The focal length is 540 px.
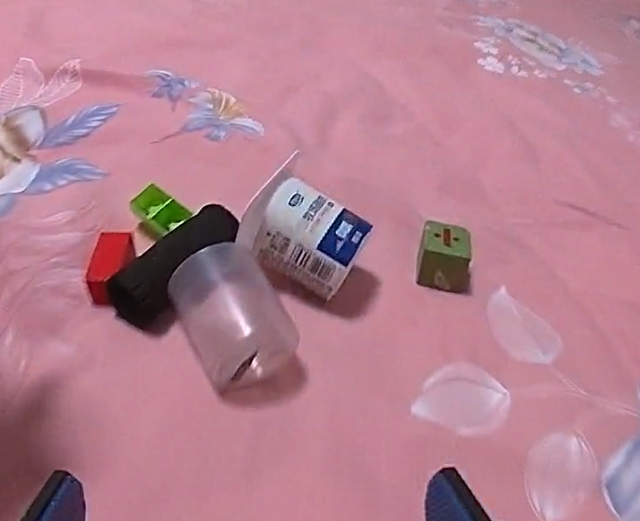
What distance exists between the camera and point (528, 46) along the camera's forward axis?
71.9cm

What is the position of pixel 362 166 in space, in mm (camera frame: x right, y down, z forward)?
(33, -72, 408)

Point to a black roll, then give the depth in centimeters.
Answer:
(170, 268), 27.4 centimeters

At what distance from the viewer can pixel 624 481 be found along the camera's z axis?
0.24 m

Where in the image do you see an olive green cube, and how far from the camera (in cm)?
(443, 256), 31.6 cm

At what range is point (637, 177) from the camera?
1.593 feet

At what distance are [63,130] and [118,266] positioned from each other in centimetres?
19.1

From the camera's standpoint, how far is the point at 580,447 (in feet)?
0.82

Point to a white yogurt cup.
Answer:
[310, 237]

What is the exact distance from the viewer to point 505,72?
0.61 metres

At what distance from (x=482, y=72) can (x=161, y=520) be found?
0.59 m

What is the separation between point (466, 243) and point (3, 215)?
30.1cm

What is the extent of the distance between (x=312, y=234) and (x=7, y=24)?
589 millimetres

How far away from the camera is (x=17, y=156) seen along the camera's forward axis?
0.37 metres

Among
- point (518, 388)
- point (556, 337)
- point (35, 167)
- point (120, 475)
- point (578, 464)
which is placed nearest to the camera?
point (120, 475)

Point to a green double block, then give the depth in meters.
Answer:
(159, 209), 0.321 meters

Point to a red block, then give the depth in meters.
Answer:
(109, 266), 0.280 meters

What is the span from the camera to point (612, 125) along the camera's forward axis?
0.57 m

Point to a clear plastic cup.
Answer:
(237, 320)

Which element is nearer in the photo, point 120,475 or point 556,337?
point 120,475

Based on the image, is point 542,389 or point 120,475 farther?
point 542,389

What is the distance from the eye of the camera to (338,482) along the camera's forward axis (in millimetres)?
221

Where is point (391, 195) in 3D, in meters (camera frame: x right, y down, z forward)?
(0.052, -0.048, 0.387)
